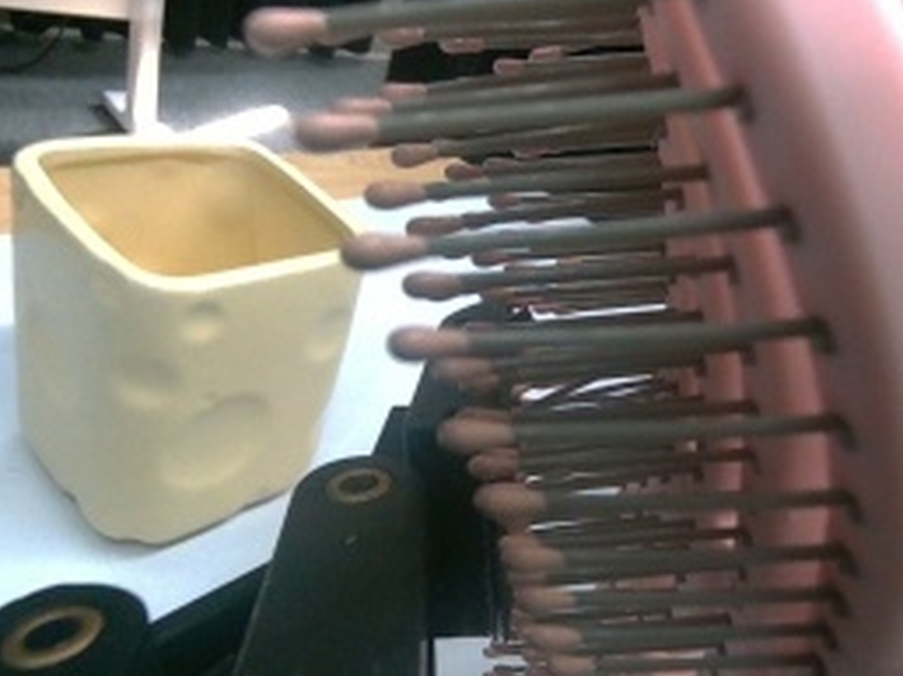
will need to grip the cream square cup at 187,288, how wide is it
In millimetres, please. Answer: Roughly 99 millimetres.
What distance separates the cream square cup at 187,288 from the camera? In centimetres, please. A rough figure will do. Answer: Roughly 20 centimetres.
